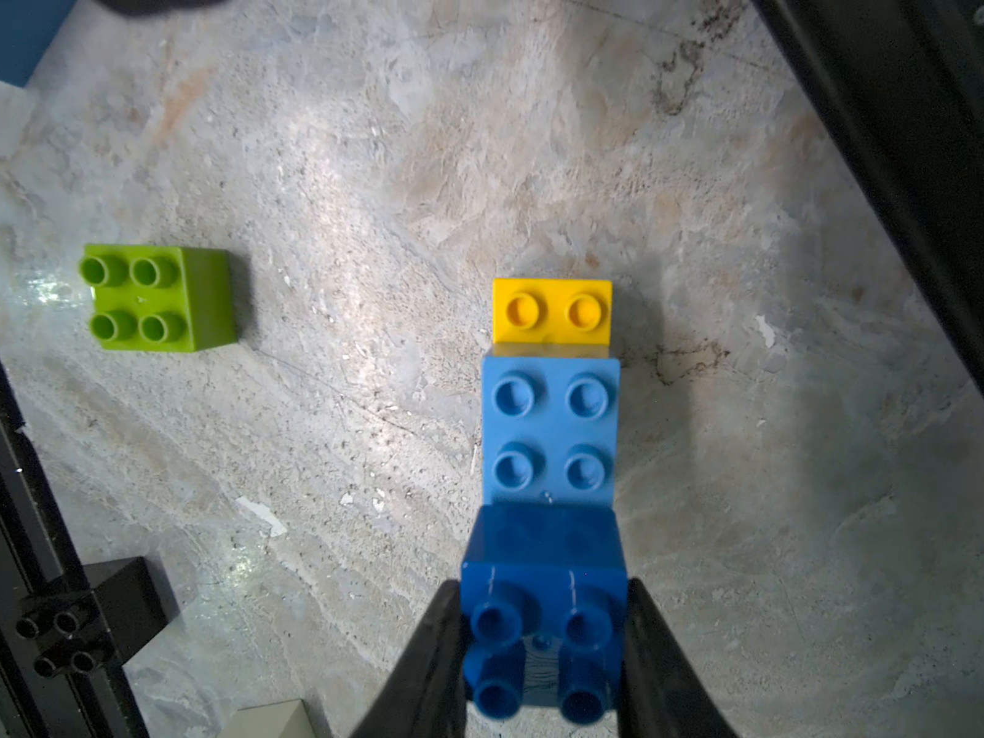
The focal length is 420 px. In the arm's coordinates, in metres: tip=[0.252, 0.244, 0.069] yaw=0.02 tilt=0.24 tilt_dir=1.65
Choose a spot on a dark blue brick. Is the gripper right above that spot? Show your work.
Dark blue brick: at (543, 550)
Spot straight below the gripper: (538, 600)
Error right in the image ≈ 0.001 m
Error up in the image ≈ 0.021 m
Image right, in the arm's axes = (cos(yaw), sin(yaw)) = (cos(0.02), sin(0.02)) = (1.000, 0.020)
Image up, in the arm's axes = (-sin(yaw), cos(yaw)) = (-0.020, 1.000)
Move = error right × image right + error up × image up = 0.001 × (1.000, 0.020) + 0.021 × (-0.020, 1.000) = (0.001, 0.021) m
Target = tip + move = (0.252, 0.244) + (0.001, 0.021) = (0.253, 0.265) m
Length of the move = √(0.001² + 0.021²) = 0.021 m
Lined up (within 0.02 m)? 0.021 ≥ 0.02, so no
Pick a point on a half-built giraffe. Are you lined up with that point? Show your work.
Half-built giraffe: at (550, 429)
Spot straight below the gripper: (538, 600)
Error right in the image ≈ 0.003 m
Error up in the image ≈ 0.037 m
Image right, in the arm's axes = (cos(yaw), sin(yaw)) = (cos(0.02), sin(0.02)) = (1.000, 0.020)
Image up, in the arm's axes = (-sin(yaw), cos(yaw)) = (-0.020, 1.000)
Move = error right × image right + error up × image up = 0.003 × (1.000, 0.020) + 0.037 × (-0.020, 1.000) = (0.002, 0.037) m
Target = tip + move = (0.252, 0.244) + (0.002, 0.037) = (0.254, 0.281) m
Length of the move = √(0.002² + 0.037²) = 0.037 m
Lined up (within 0.02 m)? 0.037 ≥ 0.02, so no
